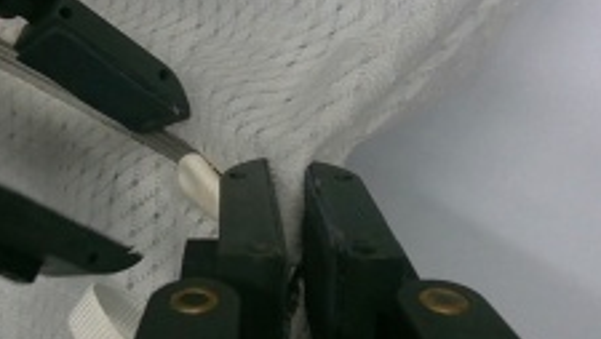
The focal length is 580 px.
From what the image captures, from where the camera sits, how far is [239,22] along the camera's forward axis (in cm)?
17.3

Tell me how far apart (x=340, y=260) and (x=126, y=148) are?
110mm

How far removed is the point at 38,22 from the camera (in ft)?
0.420

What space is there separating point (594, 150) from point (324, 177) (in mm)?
103

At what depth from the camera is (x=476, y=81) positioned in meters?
0.178

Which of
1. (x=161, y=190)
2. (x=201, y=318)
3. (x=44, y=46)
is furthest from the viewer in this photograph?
(x=161, y=190)

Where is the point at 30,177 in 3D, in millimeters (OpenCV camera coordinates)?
(-83, 2, 171)

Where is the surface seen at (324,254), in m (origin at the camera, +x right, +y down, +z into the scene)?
(0.003, 0.013, 0.086)

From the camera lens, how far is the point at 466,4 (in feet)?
0.496

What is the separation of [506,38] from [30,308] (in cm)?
16.1

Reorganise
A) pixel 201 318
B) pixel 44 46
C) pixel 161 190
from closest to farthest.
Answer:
pixel 201 318
pixel 44 46
pixel 161 190

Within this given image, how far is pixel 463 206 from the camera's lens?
6.68 inches

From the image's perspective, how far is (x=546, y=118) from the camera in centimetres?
17.7

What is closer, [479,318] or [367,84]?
[479,318]

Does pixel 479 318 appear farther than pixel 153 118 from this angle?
No

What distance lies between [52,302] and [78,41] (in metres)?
0.075

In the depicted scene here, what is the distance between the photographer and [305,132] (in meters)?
0.131

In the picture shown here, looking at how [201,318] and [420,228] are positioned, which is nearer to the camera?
[201,318]

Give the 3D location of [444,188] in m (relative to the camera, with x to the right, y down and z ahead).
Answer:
(0.041, 0.005, 0.171)

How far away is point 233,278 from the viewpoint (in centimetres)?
7.8

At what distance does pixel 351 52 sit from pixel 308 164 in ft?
0.123

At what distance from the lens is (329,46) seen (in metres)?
0.153

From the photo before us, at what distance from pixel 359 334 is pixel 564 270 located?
107 mm
